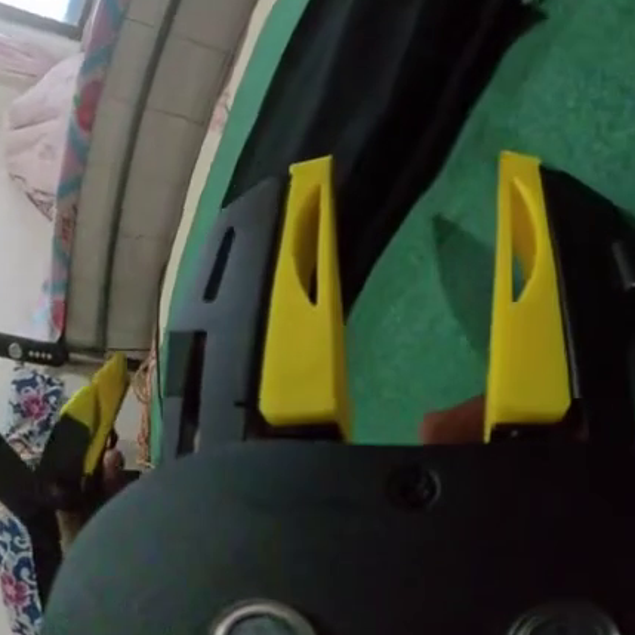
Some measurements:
<question>The spot at pixel 80,360 vs the spot at pixel 480,283: is the first one farther from the camera? Answer yes or no.</question>
<answer>yes</answer>
<question>How distant is the spot at pixel 244,108 from the spot at pixel 459,320?</question>
<answer>approximately 44.1 centimeters</answer>
<question>What distance separates the spot at pixel 79,305 from the camera?</question>
<answer>approximately 149.7 centimeters</answer>
